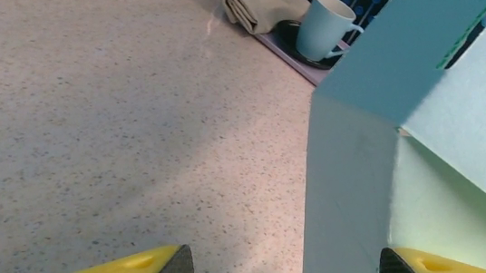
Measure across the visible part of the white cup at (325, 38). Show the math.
True size ≈ 11.9 cm
Edges: (315, 60), (344, 2)
Apparent size = √((344 − 315)² + (60 − 2)²) = 65 px
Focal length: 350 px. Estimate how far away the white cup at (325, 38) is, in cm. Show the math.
Distance = focal length × true size / apparent size = 350 × 11.9 / 65 = 64.1 cm
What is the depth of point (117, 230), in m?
0.305
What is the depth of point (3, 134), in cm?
32.0
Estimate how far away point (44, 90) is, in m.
0.373
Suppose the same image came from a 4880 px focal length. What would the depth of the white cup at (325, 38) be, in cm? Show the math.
Distance = focal length × true size / apparent size = 4880 × 11.9 / 65 = 893.4 cm
